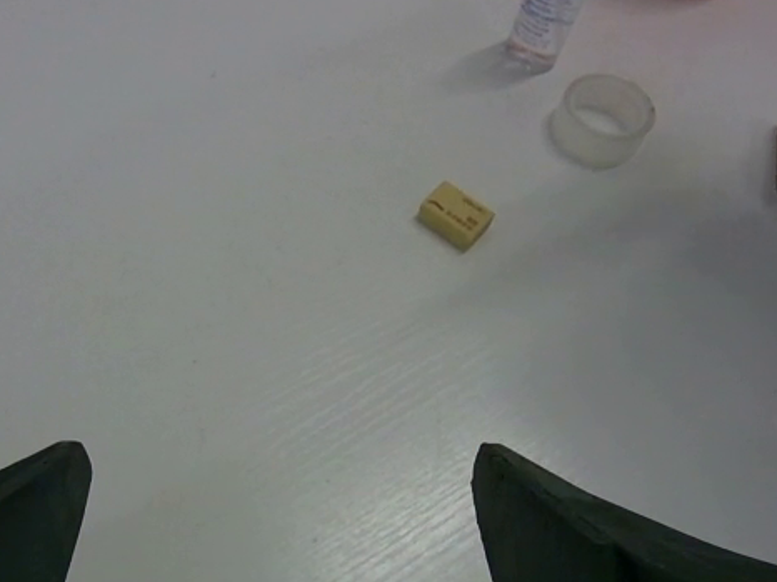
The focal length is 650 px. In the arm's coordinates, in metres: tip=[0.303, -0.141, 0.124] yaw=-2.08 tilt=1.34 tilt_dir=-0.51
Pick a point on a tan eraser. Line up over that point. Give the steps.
Tan eraser: at (449, 212)
Going straight down, the gripper lands at: (281, 564)
Error right in the picture ≈ 0.081 m
Error up in the picture ≈ 0.170 m
Picture right, in the arm's axes = (cos(yaw), sin(yaw)) = (cos(-2.08), sin(-2.08)) = (-0.487, -0.873)
Picture up, in the arm's axes = (-sin(yaw), cos(yaw)) = (0.873, -0.487)
Move = error right · picture right + error up · picture up = 0.081 · (-0.487, -0.873) + 0.170 · (0.873, -0.487) = (0.109, -0.154) m
Target = tip + move = (0.303, -0.141) + (0.109, -0.154) = (0.412, -0.295) m
Length of the move = √(0.109² + (-0.154)²) = 0.189 m
Lined up before moving (within 0.02 m)? 0.189 ≥ 0.02, so no
